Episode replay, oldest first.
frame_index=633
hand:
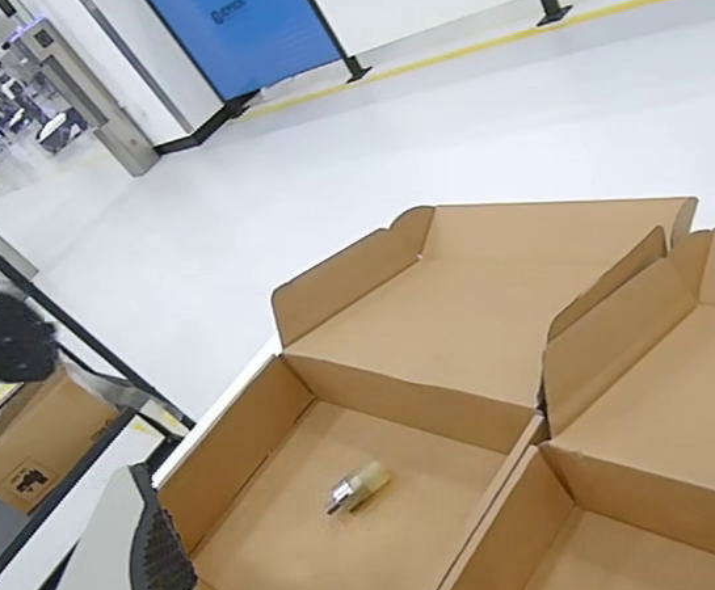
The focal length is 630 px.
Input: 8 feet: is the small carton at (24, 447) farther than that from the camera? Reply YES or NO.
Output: NO
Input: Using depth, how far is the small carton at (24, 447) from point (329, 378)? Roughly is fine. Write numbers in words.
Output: four feet
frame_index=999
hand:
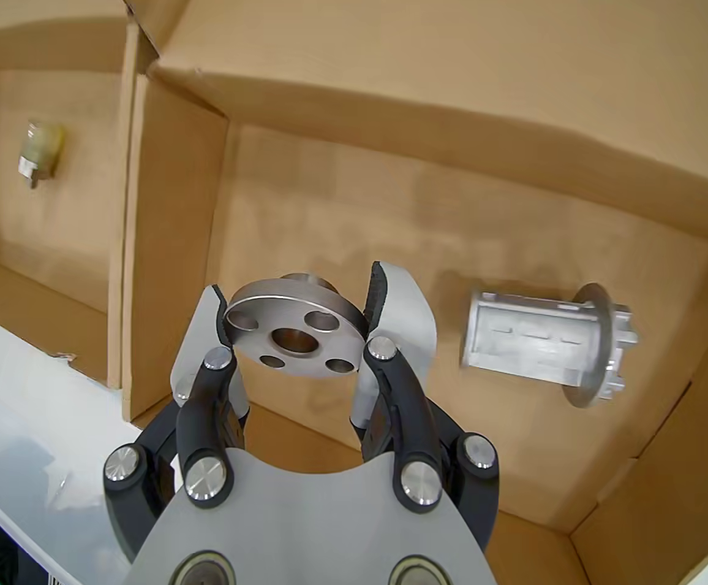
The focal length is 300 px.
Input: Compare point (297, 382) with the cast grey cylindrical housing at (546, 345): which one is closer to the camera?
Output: the cast grey cylindrical housing at (546, 345)
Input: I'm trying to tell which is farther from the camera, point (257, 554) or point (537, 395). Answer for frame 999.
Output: point (537, 395)
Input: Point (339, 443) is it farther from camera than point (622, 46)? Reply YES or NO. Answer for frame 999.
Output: YES
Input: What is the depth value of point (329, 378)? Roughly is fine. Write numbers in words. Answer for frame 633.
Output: two feet
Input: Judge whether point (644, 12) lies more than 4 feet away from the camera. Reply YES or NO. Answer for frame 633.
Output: YES
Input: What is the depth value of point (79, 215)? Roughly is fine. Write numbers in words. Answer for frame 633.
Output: fifteen feet
